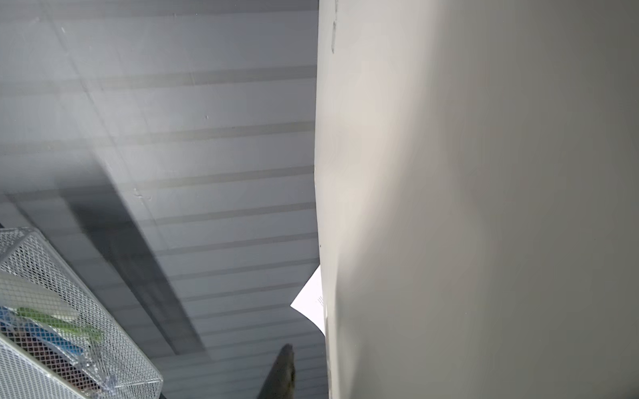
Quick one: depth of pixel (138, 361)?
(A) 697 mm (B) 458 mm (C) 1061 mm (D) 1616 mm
B
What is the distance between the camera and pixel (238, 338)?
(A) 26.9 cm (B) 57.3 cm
B
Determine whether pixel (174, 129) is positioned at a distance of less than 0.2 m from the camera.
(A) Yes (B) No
B
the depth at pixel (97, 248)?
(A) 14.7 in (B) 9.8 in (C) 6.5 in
A
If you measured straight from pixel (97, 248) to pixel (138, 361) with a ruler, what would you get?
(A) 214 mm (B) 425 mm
A
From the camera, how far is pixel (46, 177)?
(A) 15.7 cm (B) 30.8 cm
B
